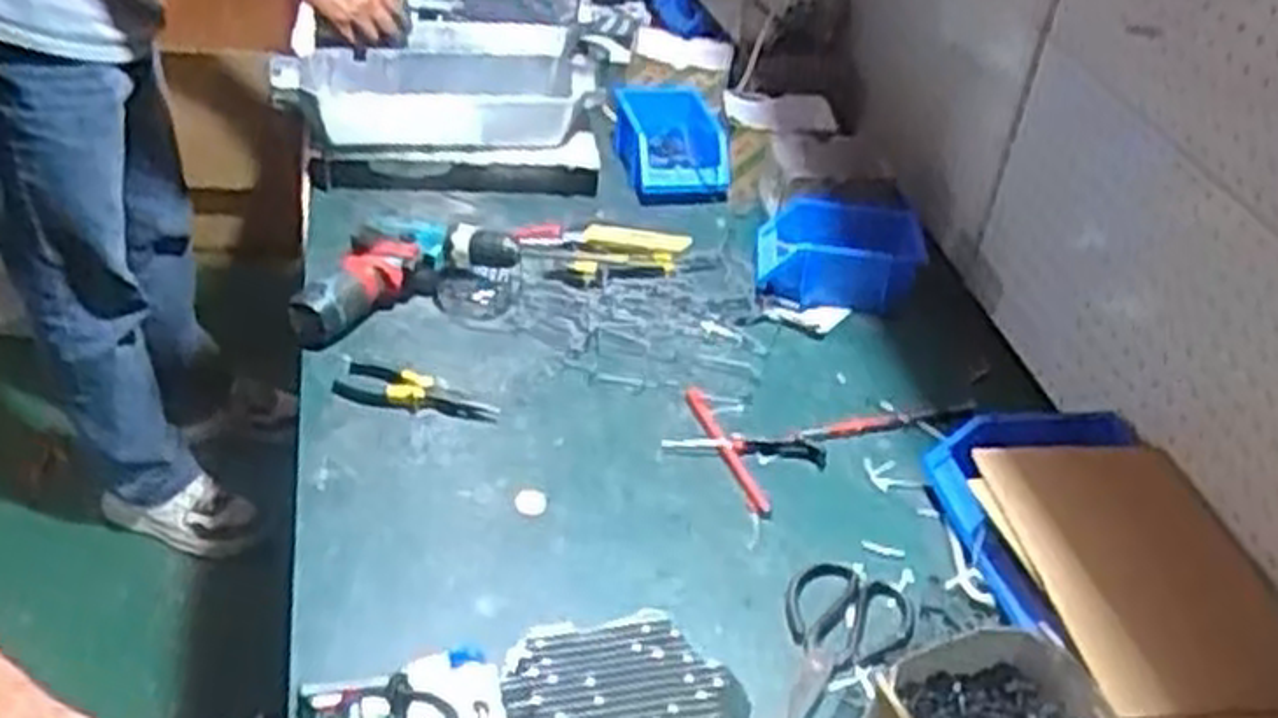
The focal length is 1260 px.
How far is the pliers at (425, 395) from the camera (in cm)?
119.0
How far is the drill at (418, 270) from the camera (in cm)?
128.2
